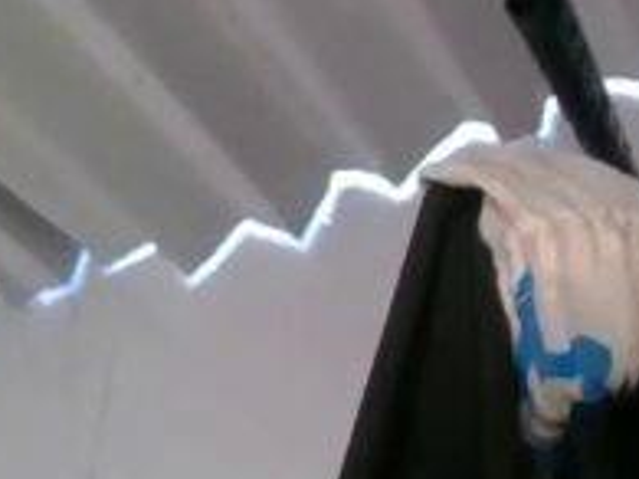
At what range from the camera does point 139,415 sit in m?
1.555

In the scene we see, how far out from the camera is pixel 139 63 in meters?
1.437

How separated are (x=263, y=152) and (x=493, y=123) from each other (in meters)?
0.338

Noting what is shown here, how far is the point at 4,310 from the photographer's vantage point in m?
1.801

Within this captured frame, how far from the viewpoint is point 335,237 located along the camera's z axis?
156.6 centimetres

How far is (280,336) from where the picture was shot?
1518 millimetres

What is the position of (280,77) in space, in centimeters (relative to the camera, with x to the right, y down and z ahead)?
(-5.1, -22.2, 147.3)

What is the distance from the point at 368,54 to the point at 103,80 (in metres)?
0.358

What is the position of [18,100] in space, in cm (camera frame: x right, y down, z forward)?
(-40.5, -18.9, 148.4)

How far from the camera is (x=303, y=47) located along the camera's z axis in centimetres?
142.8

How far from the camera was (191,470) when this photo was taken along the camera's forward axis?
4.799 feet

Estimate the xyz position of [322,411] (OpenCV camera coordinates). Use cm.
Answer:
(0.7, 22.8, 142.0)

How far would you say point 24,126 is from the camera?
1523 mm

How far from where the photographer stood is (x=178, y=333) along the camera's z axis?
1.602 meters
